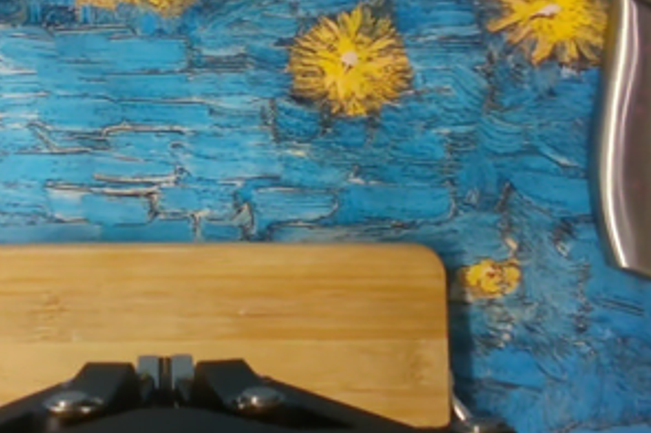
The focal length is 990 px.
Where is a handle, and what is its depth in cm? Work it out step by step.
Position in the image: (632, 153)
Edge pixels: (624, 268), (642, 4)
Apparent size = √((642 − 624)² + (268 − 4)²) = 265 px
Physical size ≈ 11.2 cm
Depth = focal length × physical size / apparent size = 990 × 11.2 / 265 = 41.8 cm
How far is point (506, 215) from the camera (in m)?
0.432
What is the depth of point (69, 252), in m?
0.411
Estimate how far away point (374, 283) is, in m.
0.414
